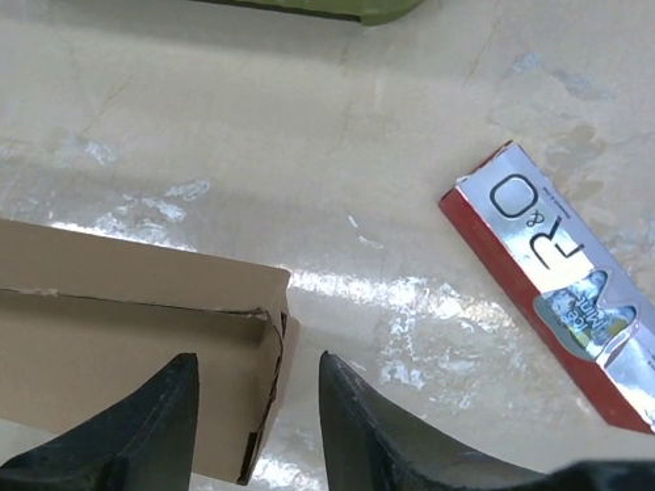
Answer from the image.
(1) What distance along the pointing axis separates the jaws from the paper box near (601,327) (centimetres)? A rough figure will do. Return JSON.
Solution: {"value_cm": 10}
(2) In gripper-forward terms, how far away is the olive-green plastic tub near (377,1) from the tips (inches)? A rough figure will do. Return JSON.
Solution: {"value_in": 11}
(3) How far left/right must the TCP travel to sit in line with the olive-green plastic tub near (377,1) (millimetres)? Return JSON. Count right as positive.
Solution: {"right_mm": 75}
